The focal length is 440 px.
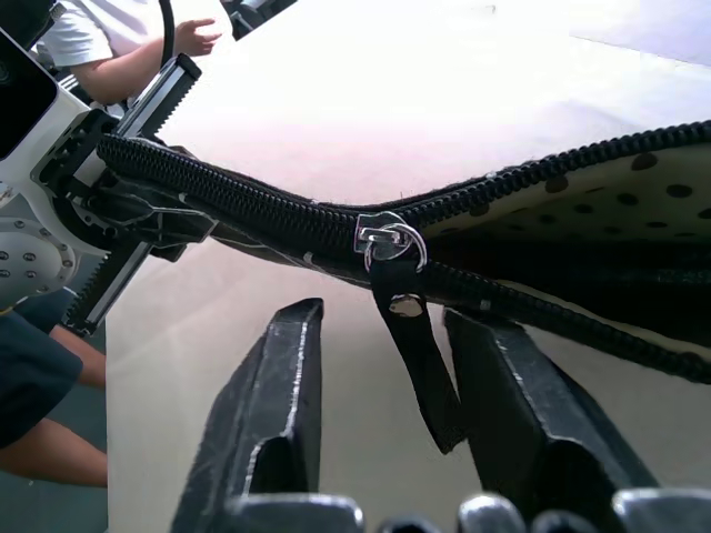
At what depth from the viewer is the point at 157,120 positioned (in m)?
0.168

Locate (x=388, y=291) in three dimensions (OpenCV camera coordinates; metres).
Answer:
(0.007, 0.005, 0.087)

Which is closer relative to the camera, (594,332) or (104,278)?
(594,332)

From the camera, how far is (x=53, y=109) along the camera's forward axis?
15.2 cm

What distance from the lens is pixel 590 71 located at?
0.256 metres

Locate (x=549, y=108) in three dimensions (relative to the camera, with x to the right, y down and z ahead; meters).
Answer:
(0.115, -0.092, 0.252)

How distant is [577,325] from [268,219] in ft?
0.222

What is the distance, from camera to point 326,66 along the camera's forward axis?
42.8cm

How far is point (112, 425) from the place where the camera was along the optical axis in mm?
243

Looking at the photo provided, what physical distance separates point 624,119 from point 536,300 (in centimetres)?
19.4

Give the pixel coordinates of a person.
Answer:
[123,57]

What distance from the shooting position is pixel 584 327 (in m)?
0.082

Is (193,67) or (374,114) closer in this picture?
(193,67)

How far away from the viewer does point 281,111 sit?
1.325 feet

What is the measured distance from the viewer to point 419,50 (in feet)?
1.199

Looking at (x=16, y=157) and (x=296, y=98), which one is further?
(x=296, y=98)

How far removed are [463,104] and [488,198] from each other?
0.233m

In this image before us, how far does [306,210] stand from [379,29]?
404 mm
